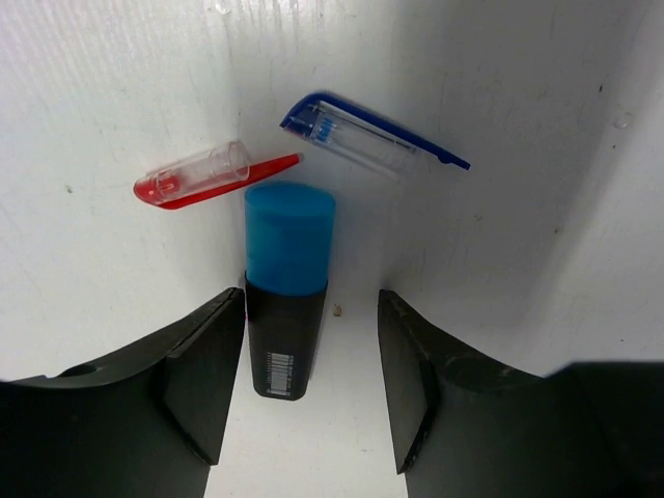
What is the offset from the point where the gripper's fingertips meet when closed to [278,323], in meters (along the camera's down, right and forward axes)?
(0.007, -0.010, -0.009)

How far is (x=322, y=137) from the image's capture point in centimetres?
11.0

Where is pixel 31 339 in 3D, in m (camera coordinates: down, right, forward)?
(0.042, -0.140, 0.193)

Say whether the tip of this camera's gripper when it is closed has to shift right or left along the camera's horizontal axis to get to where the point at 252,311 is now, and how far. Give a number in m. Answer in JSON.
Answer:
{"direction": "left", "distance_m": 0.020}

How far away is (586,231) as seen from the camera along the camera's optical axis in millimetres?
123

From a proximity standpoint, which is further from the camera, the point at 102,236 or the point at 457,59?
the point at 102,236

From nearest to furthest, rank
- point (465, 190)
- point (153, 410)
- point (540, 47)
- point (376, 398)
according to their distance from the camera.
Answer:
point (153, 410), point (540, 47), point (465, 190), point (376, 398)

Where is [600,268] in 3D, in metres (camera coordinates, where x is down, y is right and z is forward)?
(0.005, 0.090, 0.131)

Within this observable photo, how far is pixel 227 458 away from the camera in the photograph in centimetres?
25.5

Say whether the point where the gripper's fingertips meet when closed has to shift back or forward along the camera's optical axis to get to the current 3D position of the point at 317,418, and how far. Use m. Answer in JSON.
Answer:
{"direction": "forward", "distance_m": 0.062}

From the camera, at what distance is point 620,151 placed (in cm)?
10.6

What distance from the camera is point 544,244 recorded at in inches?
5.02

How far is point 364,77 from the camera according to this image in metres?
0.10

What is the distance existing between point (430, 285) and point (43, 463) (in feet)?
0.39

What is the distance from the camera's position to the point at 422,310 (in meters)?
0.15

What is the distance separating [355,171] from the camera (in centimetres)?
11.8

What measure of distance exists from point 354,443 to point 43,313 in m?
0.17

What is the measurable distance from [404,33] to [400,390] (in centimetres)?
8.5

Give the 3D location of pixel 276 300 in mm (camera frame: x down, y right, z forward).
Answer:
(15, -16, 133)

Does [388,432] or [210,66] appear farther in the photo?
[388,432]

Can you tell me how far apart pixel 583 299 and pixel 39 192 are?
0.622 feet

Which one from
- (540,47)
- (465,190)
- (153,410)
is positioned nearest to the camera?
(153,410)

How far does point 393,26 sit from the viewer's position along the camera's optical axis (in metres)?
0.09

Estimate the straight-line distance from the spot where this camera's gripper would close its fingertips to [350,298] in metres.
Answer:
0.01

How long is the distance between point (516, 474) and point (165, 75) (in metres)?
0.11

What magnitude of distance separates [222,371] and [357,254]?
0.06 m

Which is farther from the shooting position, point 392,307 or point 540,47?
point 392,307
